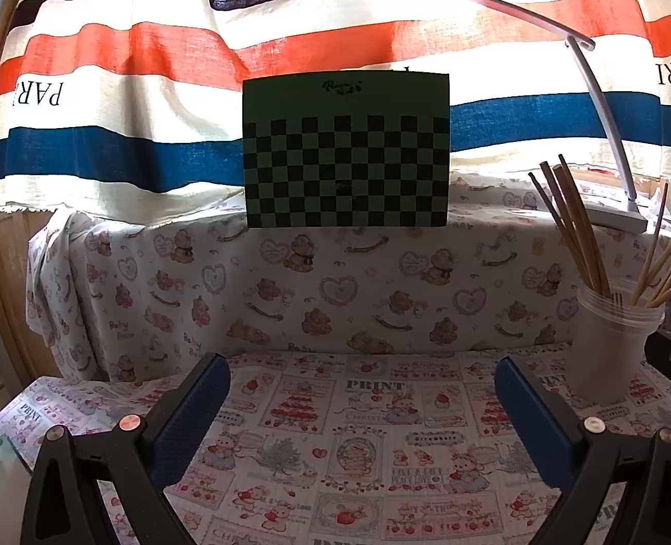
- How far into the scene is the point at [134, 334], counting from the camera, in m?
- 0.351 meters
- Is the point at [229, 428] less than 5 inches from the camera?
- No
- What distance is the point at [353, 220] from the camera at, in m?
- 0.261 meters
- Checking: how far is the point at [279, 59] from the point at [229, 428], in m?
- 0.361 meters
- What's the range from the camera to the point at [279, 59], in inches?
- 11.1 inches
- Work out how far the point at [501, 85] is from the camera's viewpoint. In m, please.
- 0.315 meters
